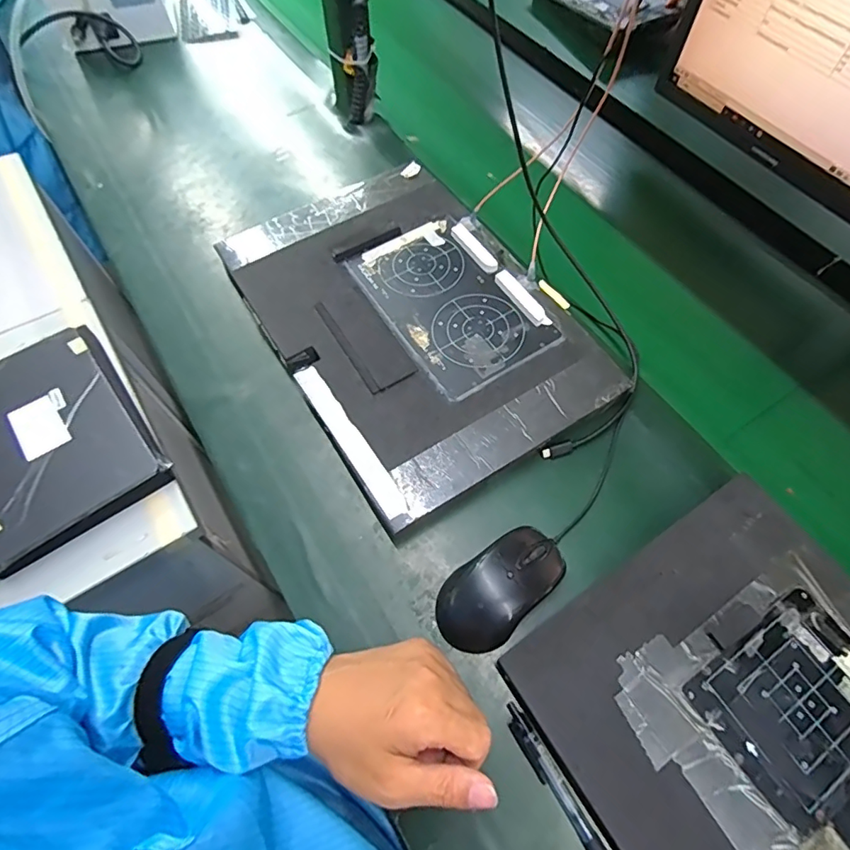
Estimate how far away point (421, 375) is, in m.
0.510
